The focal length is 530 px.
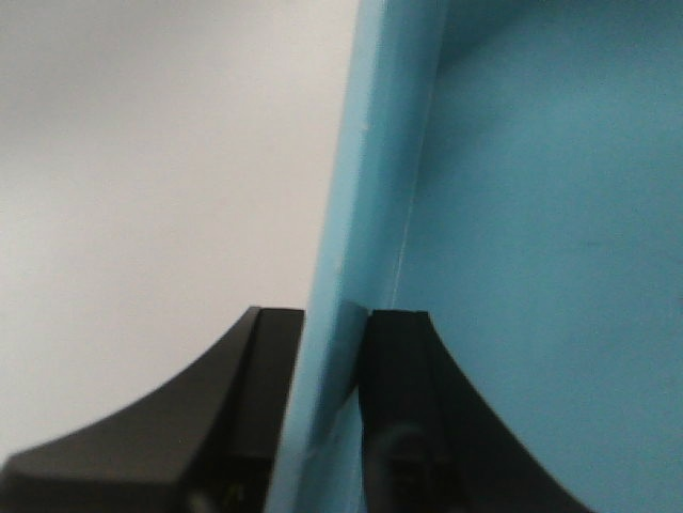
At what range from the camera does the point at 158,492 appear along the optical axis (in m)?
0.052

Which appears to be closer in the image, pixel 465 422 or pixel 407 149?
pixel 465 422

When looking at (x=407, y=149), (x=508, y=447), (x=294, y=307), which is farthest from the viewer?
(x=294, y=307)

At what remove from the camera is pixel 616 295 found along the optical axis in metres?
0.176

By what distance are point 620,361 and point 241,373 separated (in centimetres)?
14.1

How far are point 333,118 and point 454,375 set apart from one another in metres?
0.200

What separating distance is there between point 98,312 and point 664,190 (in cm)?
26.4

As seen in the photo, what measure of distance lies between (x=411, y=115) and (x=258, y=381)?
10.6 centimetres

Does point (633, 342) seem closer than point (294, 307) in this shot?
Yes

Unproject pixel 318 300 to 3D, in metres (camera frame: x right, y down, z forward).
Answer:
(-0.002, 0.012, 0.094)

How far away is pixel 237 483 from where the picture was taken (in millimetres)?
76

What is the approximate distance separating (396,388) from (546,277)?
112mm

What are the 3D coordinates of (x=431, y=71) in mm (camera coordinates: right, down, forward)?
(35, -56, 182)

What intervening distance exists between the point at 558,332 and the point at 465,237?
44 millimetres

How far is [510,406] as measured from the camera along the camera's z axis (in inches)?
7.18

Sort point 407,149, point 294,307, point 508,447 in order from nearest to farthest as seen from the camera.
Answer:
point 508,447 → point 407,149 → point 294,307

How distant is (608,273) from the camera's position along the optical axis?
0.177 meters

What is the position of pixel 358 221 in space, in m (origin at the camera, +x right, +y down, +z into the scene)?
(0.008, -0.003, 0.148)

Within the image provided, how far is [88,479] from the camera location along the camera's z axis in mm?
53

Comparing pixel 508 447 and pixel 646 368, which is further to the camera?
pixel 646 368

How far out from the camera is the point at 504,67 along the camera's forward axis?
0.187 meters

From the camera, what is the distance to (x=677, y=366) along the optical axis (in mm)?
170

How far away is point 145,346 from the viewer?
27.9 centimetres
